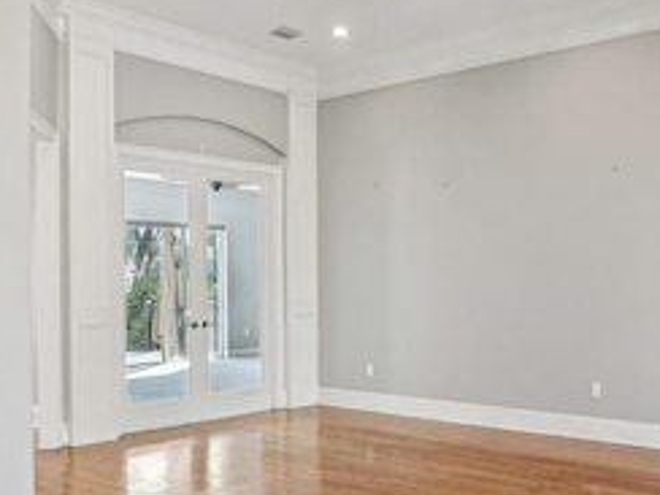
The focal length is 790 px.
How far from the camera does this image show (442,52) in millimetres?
7658

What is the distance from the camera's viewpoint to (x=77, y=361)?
6.58 metres

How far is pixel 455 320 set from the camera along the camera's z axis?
748cm

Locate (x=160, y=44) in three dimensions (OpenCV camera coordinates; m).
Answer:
(-1.48, -1.77, 7.33)

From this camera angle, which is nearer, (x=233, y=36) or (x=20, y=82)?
(x=20, y=82)

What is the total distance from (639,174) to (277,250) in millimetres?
3742

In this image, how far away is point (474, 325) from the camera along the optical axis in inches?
288

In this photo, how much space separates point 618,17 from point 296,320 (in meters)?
4.23

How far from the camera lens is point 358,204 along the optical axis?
27.5 ft

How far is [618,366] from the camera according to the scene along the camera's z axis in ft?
20.7

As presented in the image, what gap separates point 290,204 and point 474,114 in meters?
2.18

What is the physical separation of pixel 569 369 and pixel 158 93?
440 cm

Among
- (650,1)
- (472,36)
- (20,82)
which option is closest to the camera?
(20,82)

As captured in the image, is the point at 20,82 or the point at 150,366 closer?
the point at 20,82

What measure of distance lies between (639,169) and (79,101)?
4596mm

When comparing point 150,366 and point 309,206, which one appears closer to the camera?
point 150,366

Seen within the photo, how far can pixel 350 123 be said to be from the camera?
852 cm

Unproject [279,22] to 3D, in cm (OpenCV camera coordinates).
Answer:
(-41, -192, 713)

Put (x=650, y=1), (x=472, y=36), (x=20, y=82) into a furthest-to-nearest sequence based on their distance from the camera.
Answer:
(x=472, y=36) > (x=650, y=1) > (x=20, y=82)

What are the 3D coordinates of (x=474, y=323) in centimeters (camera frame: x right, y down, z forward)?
(137, 73, 733)

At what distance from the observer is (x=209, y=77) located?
7830 mm

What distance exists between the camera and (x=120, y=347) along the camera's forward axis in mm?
6900

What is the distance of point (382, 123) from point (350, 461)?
3.77 m
